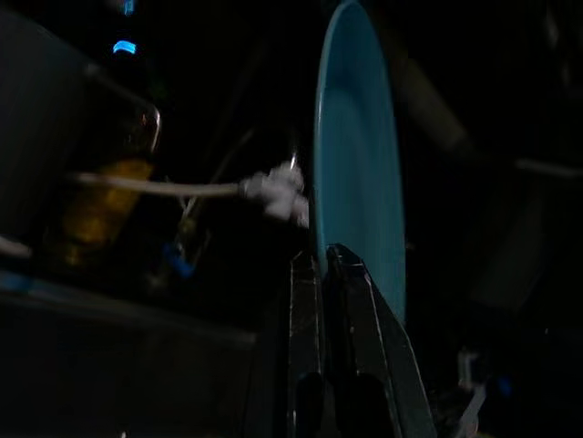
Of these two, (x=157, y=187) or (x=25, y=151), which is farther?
(x=157, y=187)

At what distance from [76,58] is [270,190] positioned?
0.225 m

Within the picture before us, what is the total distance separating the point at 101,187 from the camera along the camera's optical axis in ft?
1.487

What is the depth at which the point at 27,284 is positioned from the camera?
0.398 m

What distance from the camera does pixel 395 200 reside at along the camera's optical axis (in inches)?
9.78

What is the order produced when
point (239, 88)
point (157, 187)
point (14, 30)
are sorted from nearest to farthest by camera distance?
point (14, 30) < point (157, 187) < point (239, 88)

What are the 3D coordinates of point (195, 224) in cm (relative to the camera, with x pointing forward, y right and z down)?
(51.7, -13.8, 1.5)

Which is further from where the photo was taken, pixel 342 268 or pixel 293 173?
pixel 293 173

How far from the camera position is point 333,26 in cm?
12.7

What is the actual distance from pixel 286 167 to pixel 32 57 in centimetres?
25.8

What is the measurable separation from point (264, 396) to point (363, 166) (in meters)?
0.181

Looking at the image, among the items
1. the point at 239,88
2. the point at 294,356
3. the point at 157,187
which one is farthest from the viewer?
the point at 239,88

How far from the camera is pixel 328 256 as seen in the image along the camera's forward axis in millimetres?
97

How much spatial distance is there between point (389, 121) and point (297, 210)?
19.4 cm

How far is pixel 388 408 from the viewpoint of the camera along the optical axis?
61mm

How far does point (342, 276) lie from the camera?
8.5 cm

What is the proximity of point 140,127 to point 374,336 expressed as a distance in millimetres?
449

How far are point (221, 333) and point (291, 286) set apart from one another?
50.3 centimetres

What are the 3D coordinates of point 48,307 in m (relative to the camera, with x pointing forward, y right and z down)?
(0.405, -0.272, 0.104)

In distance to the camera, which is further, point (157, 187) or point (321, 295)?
point (157, 187)

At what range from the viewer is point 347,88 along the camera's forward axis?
195 millimetres

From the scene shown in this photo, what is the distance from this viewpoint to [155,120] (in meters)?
0.351

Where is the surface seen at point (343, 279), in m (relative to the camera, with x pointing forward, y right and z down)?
(0.083, 0.011, 0.015)
